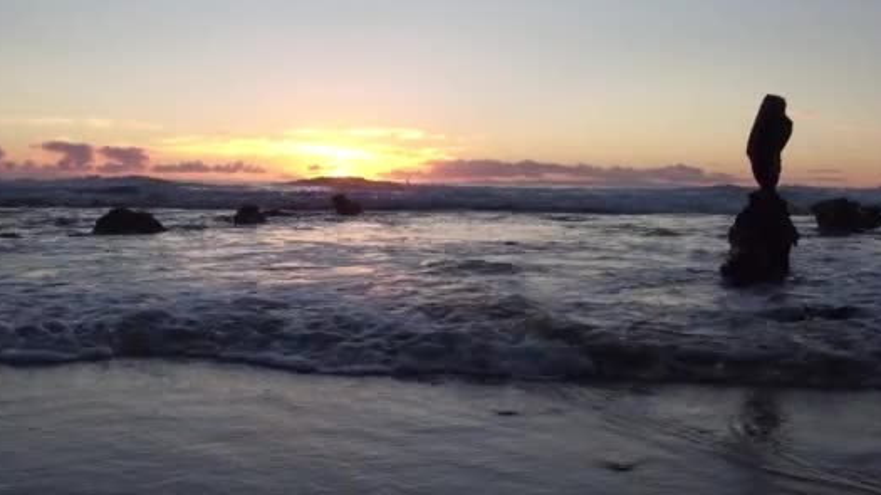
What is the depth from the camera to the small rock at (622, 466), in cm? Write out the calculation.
Edge pixels: (600, 464), (638, 465)
Real span across the line of sight ≈ 20.0 cm
Span in the image = √((638 - 600)² + (465 - 464)²) = 38 px
Focal length ≈ 840 px
Depth = focal length · real span / span in the image = 840 · 20.0 / 38 = 442.1 cm
